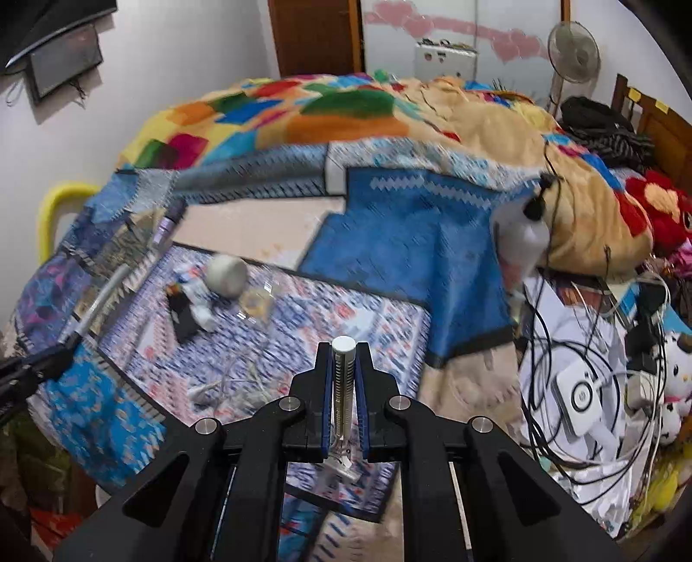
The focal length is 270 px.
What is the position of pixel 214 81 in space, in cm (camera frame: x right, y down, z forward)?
(-90.0, -150.1, 137.5)

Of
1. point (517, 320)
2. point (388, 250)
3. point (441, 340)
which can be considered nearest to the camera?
point (441, 340)

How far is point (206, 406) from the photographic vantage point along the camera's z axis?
0.18 metres

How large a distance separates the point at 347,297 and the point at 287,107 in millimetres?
522

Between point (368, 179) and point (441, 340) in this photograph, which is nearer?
point (441, 340)

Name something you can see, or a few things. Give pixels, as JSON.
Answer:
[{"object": "white cap", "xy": [344, 344]}]

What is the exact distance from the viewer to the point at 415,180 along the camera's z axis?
306mm

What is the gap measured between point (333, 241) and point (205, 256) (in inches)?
5.66

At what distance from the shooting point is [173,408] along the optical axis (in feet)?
0.58

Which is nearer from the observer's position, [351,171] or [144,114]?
[351,171]

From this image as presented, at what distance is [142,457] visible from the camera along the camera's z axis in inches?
5.78

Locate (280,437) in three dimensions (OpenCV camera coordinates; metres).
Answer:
(-0.015, 0.039, 0.061)

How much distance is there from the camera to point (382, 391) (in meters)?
0.08

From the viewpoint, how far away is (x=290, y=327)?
213 mm

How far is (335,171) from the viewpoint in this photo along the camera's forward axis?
0.34 m

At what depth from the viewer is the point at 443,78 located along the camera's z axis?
0.72 meters

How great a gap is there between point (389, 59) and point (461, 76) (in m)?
0.56

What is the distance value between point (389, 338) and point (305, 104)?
1.323ft
